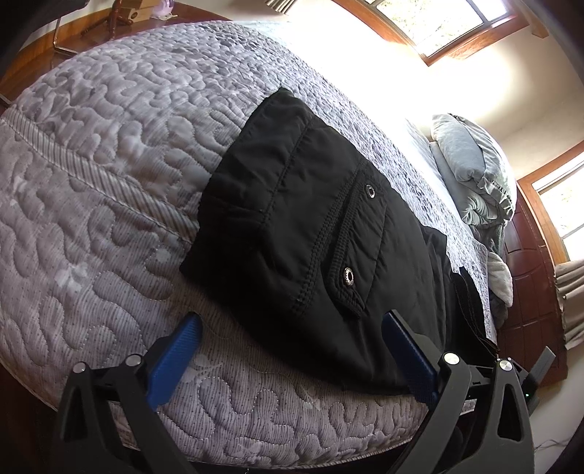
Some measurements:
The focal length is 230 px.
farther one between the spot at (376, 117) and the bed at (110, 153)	spot at (376, 117)
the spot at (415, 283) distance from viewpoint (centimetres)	19.8
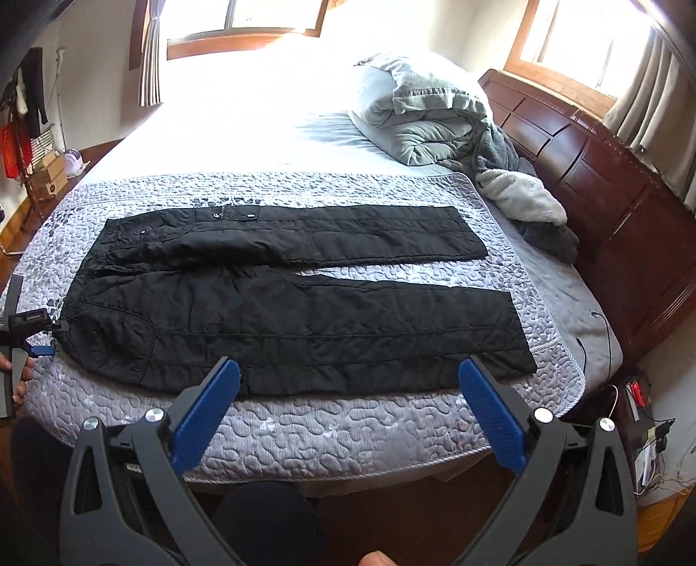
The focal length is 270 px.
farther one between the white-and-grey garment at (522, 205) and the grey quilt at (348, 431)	white-and-grey garment
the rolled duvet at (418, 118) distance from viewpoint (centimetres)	87.5
